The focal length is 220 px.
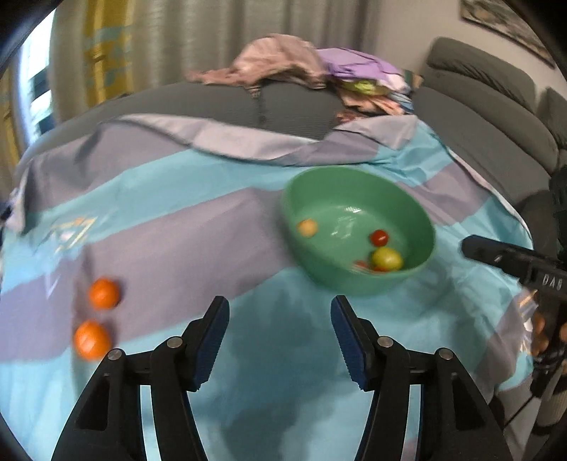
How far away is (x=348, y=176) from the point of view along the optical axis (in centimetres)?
32.3

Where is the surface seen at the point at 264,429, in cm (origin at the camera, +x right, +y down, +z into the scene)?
(-1.5, 15.4, 13.1)

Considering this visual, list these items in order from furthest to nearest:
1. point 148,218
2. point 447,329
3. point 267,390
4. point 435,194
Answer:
point 435,194 → point 148,218 → point 447,329 → point 267,390

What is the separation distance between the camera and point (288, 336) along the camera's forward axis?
0.200 m

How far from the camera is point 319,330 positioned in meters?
0.194

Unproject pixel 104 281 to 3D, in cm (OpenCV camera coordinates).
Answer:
(-21.8, 4.6, 20.0)

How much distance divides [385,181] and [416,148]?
402mm

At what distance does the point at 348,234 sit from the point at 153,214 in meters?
0.312

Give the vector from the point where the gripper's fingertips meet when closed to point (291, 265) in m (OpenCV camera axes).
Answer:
(0.010, -0.010, 0.113)

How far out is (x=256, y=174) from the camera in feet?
1.417

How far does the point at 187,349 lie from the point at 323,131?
2.119ft

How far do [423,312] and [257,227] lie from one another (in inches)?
9.69

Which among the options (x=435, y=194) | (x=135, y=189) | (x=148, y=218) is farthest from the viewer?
(x=435, y=194)

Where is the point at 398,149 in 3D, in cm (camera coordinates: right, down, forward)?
(35.4, -28.6, 55.8)

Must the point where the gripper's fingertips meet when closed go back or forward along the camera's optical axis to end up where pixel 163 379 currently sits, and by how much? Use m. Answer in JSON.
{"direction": "back", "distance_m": 0.079}

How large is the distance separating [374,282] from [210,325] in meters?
0.164

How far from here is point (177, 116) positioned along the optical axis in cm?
40.0

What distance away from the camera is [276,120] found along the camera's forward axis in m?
0.526

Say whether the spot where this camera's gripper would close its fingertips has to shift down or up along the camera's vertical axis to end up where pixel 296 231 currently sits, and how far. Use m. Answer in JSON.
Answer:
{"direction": "up", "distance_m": 0.047}

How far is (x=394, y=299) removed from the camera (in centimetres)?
24.5

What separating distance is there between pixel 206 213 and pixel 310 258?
173 millimetres

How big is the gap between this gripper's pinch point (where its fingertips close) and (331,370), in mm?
92

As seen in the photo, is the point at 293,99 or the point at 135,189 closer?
the point at 135,189

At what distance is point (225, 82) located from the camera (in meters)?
0.444

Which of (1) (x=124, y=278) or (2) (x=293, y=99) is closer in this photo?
(1) (x=124, y=278)

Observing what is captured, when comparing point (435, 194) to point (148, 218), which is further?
point (435, 194)

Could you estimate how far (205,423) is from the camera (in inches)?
5.20
